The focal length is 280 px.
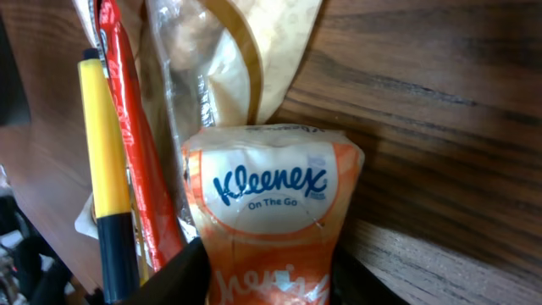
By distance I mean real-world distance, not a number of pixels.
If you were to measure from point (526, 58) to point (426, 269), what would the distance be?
0.229ft

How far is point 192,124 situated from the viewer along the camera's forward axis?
0.324ft

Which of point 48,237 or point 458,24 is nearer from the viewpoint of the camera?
point 458,24

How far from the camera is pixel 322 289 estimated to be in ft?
0.261

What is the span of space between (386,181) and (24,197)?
2.280 ft

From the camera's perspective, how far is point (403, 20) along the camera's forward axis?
0.076 m

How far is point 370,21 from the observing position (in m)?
0.082

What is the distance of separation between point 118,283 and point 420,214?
4.64 inches

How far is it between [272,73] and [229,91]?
0.017 meters

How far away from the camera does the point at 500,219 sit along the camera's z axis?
77mm

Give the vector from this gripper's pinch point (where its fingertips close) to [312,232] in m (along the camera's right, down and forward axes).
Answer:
(0.012, -0.012, -0.018)

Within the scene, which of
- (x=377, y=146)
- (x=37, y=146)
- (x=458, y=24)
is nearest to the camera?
(x=458, y=24)

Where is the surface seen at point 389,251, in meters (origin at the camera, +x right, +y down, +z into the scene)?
(0.044, 0.037, 0.100)

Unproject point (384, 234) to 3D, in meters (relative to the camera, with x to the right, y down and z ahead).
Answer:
(0.042, 0.030, 0.099)

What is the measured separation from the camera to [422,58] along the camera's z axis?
7.7 centimetres

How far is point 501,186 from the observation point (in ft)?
0.244

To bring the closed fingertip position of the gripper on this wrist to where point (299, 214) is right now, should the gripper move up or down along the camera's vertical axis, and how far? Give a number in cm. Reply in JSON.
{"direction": "up", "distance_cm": 1.8}

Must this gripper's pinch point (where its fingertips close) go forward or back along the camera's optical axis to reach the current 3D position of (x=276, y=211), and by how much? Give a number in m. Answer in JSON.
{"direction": "back", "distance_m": 0.021}

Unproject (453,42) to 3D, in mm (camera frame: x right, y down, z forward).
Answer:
(48, -28, 71)

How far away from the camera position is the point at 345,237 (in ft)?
0.363

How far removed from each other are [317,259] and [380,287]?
0.020 meters

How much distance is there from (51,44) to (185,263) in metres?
0.256

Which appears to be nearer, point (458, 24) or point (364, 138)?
point (458, 24)

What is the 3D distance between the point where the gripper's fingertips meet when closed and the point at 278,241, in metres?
0.022

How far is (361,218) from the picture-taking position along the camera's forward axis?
0.103 metres

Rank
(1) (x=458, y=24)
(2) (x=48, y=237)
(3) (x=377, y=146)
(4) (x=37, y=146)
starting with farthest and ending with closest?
1. (2) (x=48, y=237)
2. (4) (x=37, y=146)
3. (3) (x=377, y=146)
4. (1) (x=458, y=24)
